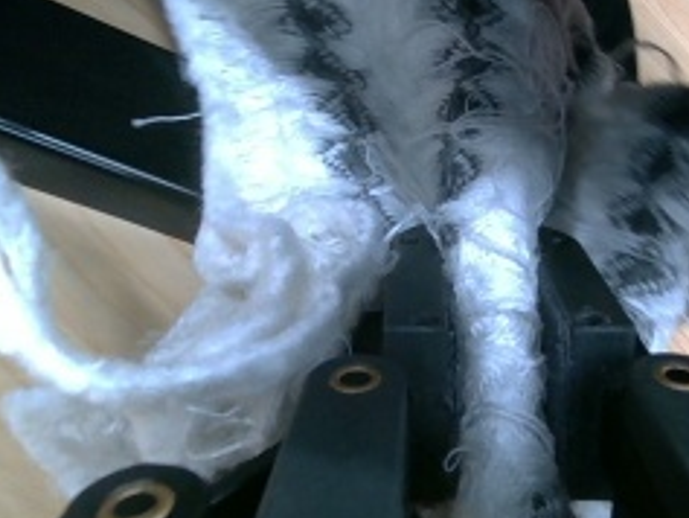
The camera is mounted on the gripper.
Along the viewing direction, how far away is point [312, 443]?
About 0.062 metres.

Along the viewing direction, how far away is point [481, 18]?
About 0.110 metres.

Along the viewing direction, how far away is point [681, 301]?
About 0.100 metres.

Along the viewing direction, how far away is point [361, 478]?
About 0.057 metres.

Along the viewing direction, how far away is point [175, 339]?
About 0.089 metres.

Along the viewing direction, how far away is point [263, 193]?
About 0.099 metres.

